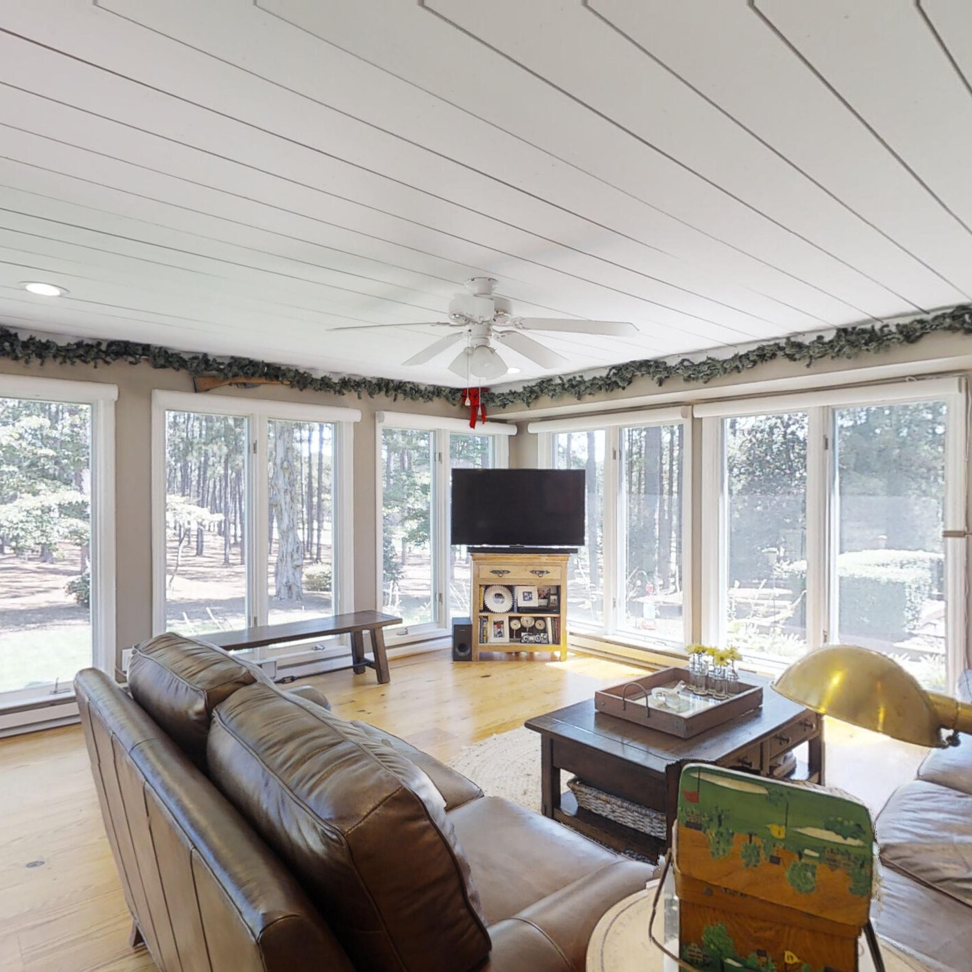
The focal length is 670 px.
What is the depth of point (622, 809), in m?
2.477
